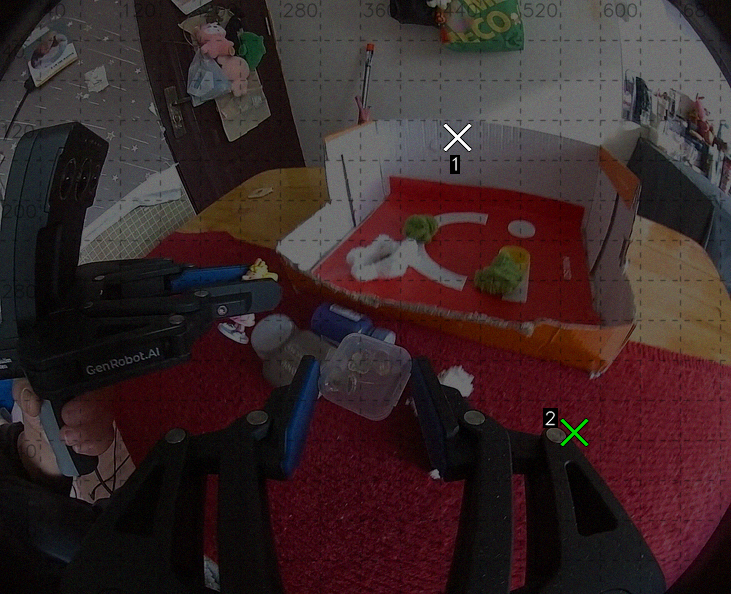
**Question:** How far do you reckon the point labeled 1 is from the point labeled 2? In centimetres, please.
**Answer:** The distance from the point labeled 1 to the point labeled 2 is 31.1 cm.

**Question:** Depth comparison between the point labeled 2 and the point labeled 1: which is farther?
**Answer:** Between the point labeled 1 and the point labeled 2, the one that lies farther from the camera is the point labeled 1.

